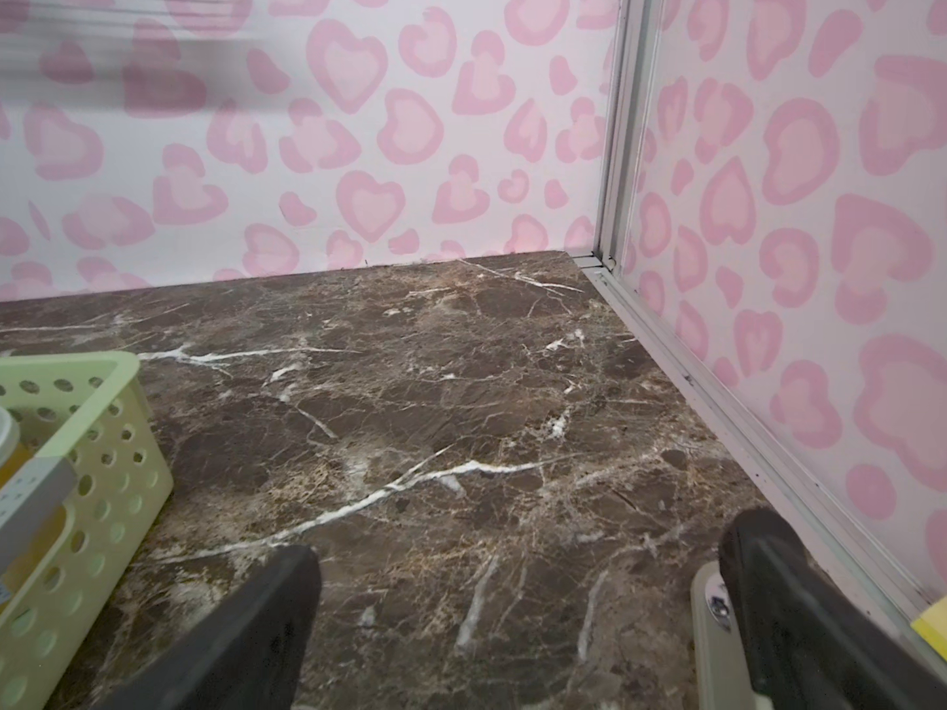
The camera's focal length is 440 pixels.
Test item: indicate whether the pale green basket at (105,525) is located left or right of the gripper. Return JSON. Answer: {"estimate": "left"}
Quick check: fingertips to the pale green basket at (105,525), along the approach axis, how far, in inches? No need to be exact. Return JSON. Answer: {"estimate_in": 3}
